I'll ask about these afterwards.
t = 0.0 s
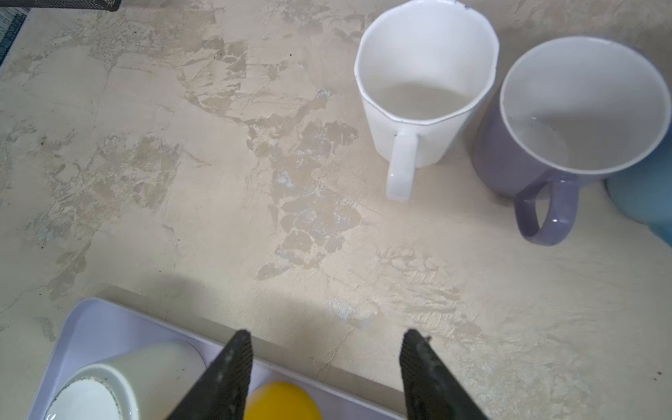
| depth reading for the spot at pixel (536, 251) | 9.2 inches. |
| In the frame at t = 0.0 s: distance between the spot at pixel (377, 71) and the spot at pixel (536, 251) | 7.4 inches. |
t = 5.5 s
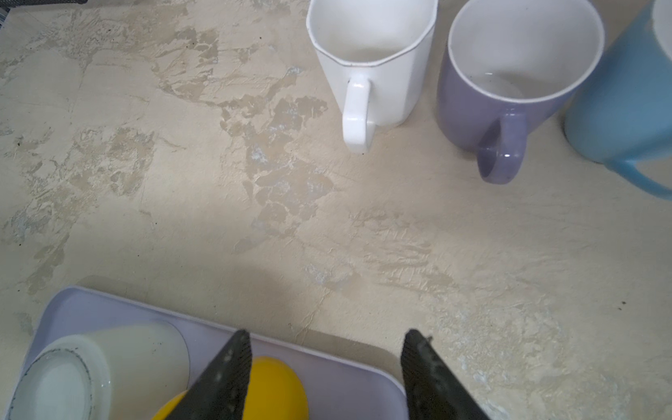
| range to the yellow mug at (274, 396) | 7.6 inches. |
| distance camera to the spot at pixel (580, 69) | 6.7 inches. |
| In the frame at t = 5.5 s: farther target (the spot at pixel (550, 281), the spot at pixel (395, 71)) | The spot at pixel (550, 281). |
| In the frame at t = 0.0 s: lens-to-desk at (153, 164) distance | 12.9 inches. |
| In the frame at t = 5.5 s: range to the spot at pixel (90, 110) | 14.1 inches. |
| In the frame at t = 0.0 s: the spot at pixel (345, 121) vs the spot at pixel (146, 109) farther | The spot at pixel (146, 109). |
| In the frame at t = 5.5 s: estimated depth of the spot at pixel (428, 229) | 9.5 inches. |
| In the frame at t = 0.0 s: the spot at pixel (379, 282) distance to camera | 9.9 inches. |
